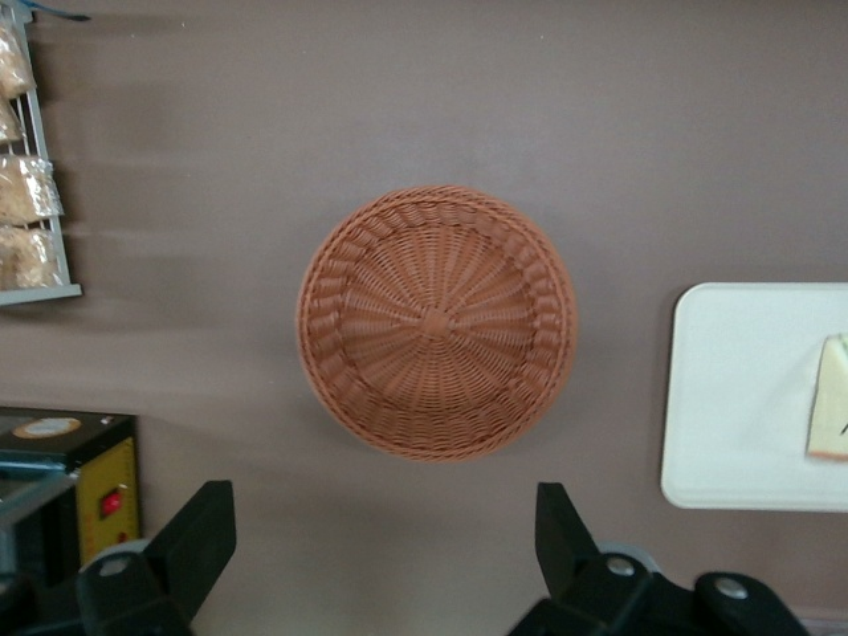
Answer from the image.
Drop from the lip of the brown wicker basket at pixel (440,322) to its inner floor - 49 millimeters
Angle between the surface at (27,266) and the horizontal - 18 degrees
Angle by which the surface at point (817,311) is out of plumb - 90 degrees
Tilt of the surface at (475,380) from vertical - 88 degrees
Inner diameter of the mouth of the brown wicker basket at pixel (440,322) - 275 millimeters
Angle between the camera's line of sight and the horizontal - 81 degrees
